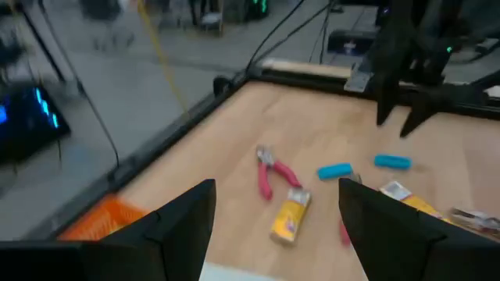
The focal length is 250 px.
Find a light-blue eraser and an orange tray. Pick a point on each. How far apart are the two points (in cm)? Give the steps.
Light-blue eraser: at (329, 172), depth ≈ 44.0 cm
Orange tray: at (112, 215), depth ≈ 37.2 cm
Difference across the image ≈ 34.6 cm
Depth difference = 44.0 - 37.2 = 6.8 cm
Total distance = sqrt(difference across the image^2 + depth difference^2) = sqrt(34.6^2 + 6.8^2) = 35.3 cm
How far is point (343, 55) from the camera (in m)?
3.037
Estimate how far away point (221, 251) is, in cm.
35.0
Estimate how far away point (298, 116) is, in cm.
60.1
